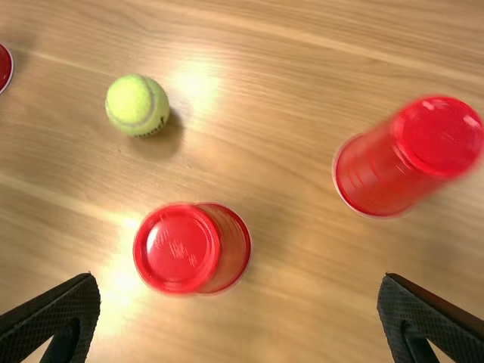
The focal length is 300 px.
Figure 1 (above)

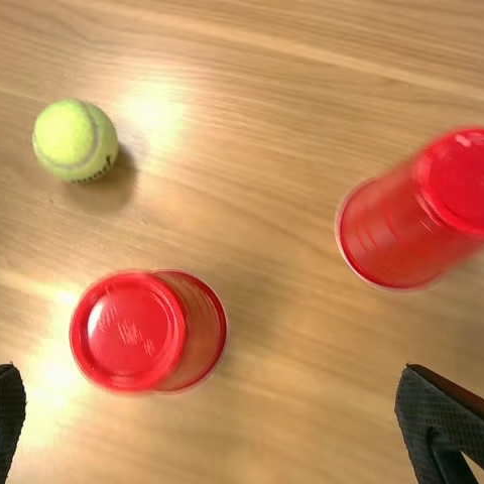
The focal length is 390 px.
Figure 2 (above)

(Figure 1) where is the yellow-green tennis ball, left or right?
Left.

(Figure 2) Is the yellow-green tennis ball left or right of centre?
Left.

